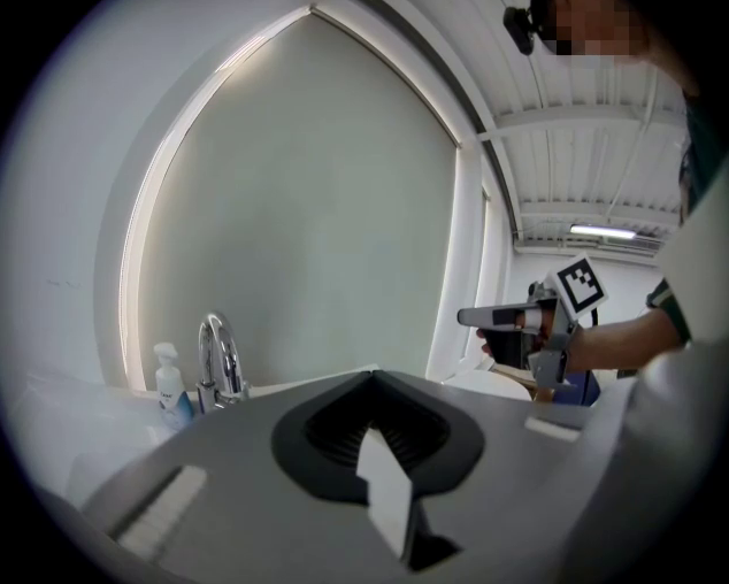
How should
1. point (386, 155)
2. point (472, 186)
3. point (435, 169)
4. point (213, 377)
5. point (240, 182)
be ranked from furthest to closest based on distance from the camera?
point (472, 186), point (435, 169), point (386, 155), point (240, 182), point (213, 377)

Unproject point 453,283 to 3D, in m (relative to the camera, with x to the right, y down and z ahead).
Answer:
(0.637, -0.061, 1.158)

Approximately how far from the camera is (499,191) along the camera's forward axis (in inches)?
64.20

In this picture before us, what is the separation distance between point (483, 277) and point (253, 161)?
7.402 ft

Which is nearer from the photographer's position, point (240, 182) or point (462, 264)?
point (240, 182)

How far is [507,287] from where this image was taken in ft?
8.259

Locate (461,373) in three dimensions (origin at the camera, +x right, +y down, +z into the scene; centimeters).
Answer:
(81.4, 68.5, 127.2)

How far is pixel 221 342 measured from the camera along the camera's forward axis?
15.7 centimetres

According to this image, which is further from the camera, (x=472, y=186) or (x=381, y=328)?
(x=472, y=186)

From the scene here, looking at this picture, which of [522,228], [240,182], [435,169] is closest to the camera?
[240,182]

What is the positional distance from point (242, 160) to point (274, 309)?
44.5 cm

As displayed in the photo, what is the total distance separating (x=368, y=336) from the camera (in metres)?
0.758

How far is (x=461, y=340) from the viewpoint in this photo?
1.169m

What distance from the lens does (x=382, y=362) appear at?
0.851 m

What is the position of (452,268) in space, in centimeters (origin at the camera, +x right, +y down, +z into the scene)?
(63.9, -17.1, 117.4)

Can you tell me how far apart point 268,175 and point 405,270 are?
711 millimetres

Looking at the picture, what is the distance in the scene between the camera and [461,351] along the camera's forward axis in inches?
48.09

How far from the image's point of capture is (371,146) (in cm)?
62.6

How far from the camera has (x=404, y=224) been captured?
2.690 ft

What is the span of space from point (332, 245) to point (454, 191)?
122.3cm

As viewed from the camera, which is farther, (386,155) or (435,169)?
(435,169)

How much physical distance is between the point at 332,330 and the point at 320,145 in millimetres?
673

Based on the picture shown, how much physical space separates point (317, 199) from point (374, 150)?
39.3 centimetres
